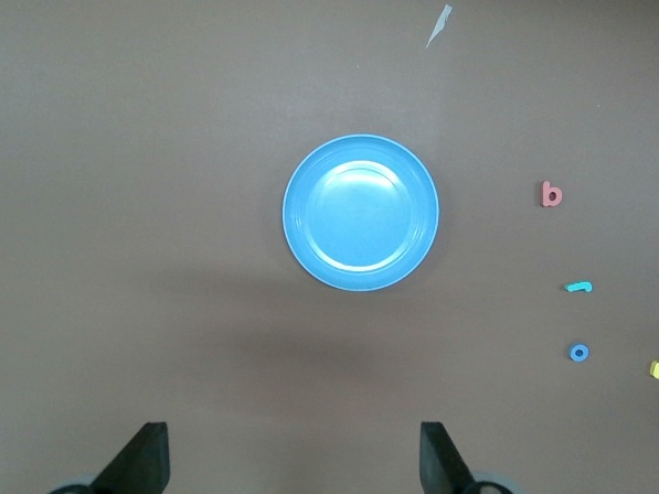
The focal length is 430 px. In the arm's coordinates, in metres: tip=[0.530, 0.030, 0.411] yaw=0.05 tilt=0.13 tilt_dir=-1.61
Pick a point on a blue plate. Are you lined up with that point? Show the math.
Blue plate: pixel (361, 203)
Going straight down, the gripper lands at: (317, 251)
Offset right in the image ≈ 0.058 m
Offset up in the image ≈ 0.060 m
Image right, in the arm's axes = (cos(yaw), sin(yaw)) = (cos(0.05), sin(0.05)) = (0.999, 0.050)
Image up, in the arm's axes = (-sin(yaw), cos(yaw)) = (-0.050, 0.999)
Move = offset right * image right + offset up * image up = 0.058 * (0.999, 0.050) + 0.060 * (-0.050, 0.999) = (0.055, 0.063) m
New position = tip + move = (0.530, 0.030) + (0.055, 0.063) = (0.585, 0.093) m
Distance to move = sqrt(0.055^2 + 0.063^2) = 0.084 m
Lined up (within 0.02 m)? 0.084 >= 0.02, so no
